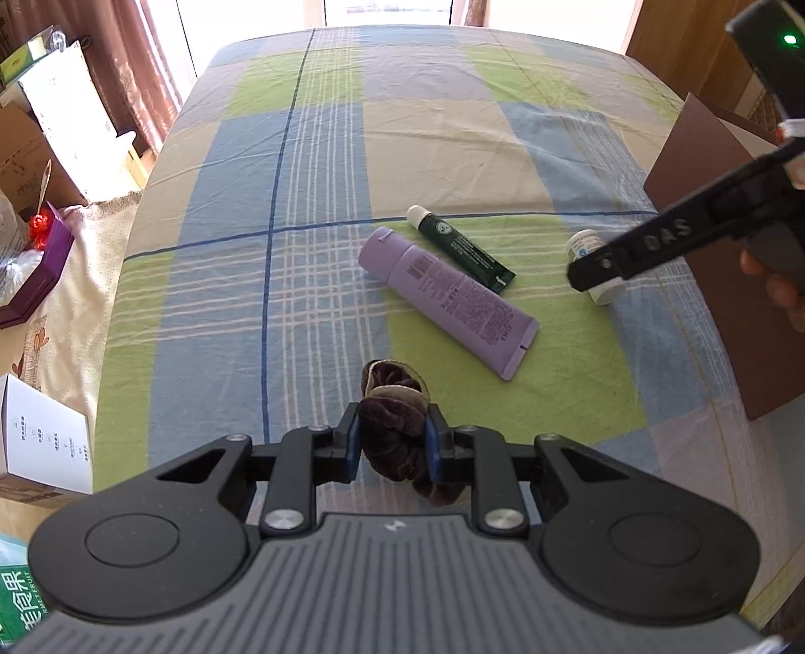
1. For which would a laser rangefinder at the camera measure a longer light flight time: the slim dark green tube located at x=482, y=266 or the dark brown scrunchie?
The slim dark green tube.
2. If the photo were rotated 360 degrees, which side would the small white bottle located at x=585, y=241 end up on, right or left?
Right.
3. Gust hitting the small white bottle located at x=585, y=241 on its outward-facing side: would it move right or left in the photo?
Left.
4. In a Cartesian frame with y pointing up over the image, would subtracting the y of the slim dark green tube located at x=482, y=266 from the y of the dark brown scrunchie give a negative or positive number?
Negative.
